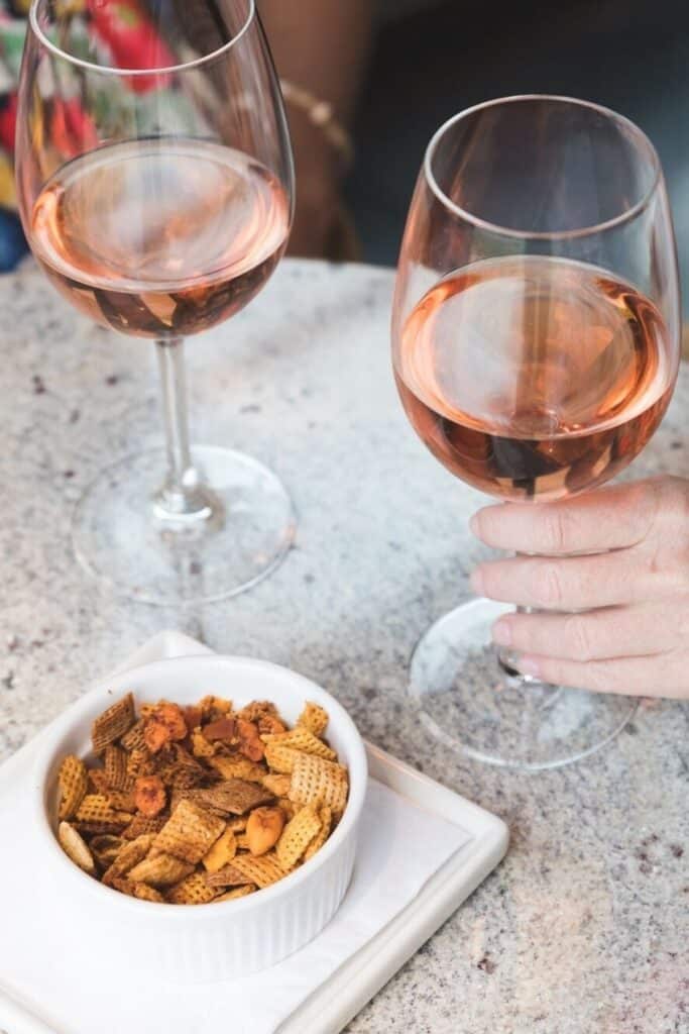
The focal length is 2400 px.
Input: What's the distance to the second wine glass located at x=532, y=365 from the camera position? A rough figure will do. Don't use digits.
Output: seventy-one centimetres
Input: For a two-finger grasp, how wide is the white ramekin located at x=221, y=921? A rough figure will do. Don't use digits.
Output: nine centimetres
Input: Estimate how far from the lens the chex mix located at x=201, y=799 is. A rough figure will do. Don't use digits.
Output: seventy centimetres
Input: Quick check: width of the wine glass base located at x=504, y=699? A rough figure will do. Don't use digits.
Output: seven centimetres
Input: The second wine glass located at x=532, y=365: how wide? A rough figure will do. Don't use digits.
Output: eight centimetres
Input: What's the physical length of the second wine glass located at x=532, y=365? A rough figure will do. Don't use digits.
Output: twenty centimetres
